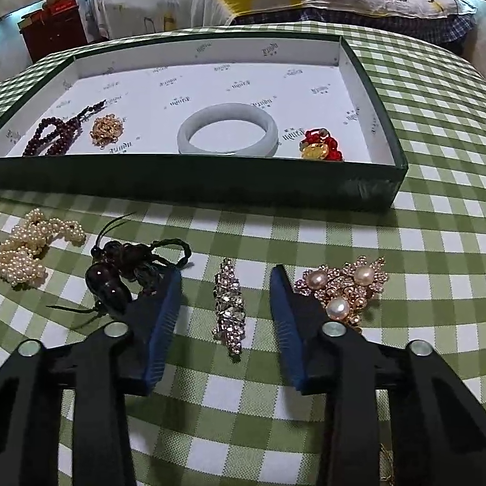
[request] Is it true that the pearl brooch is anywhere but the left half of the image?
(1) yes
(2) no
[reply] 1
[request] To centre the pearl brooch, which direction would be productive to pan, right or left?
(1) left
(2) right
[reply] 2
